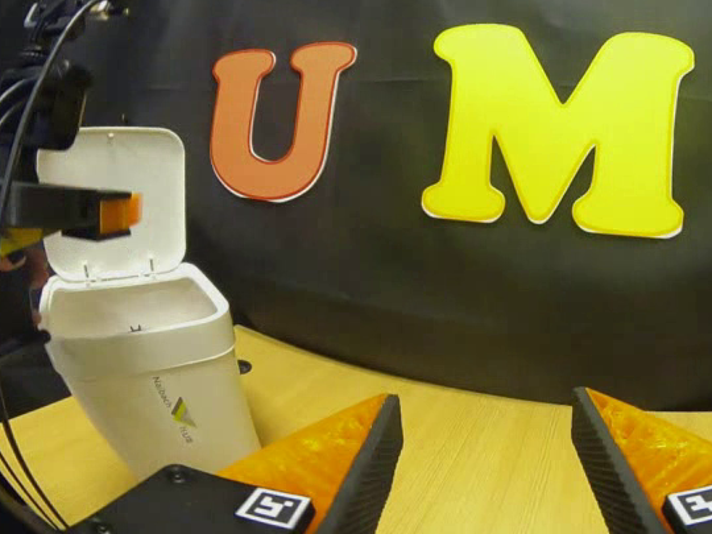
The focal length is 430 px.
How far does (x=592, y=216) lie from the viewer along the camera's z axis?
1.541ft

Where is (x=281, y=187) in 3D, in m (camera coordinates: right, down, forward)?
(-0.133, -0.148, 0.714)

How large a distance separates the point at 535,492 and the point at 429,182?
0.51 m

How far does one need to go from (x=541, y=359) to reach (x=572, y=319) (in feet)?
0.32

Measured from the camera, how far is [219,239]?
2.691 ft

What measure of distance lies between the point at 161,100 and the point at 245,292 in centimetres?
50.0

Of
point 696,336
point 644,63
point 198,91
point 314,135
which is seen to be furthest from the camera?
point 198,91

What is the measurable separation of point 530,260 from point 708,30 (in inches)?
17.76

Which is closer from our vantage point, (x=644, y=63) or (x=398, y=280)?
(x=644, y=63)

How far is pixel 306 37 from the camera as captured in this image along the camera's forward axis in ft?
2.07

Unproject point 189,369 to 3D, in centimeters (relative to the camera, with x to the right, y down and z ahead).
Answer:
(-16.9, 11.5, 38.2)

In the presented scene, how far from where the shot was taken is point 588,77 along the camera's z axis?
0.42 metres

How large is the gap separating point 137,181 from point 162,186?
0.123 ft

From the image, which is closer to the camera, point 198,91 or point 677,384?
point 677,384

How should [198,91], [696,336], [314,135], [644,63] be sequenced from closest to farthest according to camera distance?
[644,63] → [696,336] → [314,135] → [198,91]

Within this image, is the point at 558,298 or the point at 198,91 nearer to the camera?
the point at 558,298

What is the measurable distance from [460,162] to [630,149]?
23.1 cm

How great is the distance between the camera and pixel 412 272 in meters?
0.64

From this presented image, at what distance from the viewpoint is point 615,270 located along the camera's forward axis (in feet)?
1.56

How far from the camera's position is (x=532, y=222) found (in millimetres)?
516

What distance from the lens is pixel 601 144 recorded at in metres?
0.44

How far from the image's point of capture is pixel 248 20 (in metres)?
0.68

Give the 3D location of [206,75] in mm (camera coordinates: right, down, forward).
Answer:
(-340, -415, 756)
